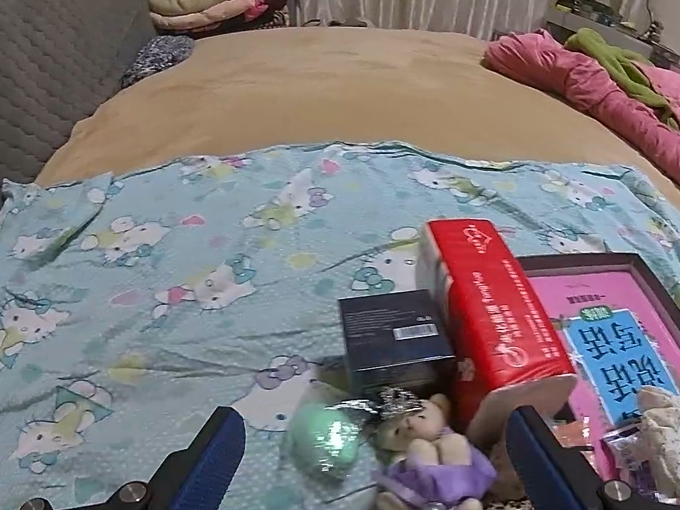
Input: gripper aperture needed for the dark box at <394, 336>? Round it.
Output: About 3in.
Input: distance from camera to the red tissue box at <513, 359>? Round it.
Output: Estimated at 9in.
Input: How much distance separates the camera from the dark box at <394, 336>? Round it.
Output: The camera is 11in from the dark box at <394, 336>.
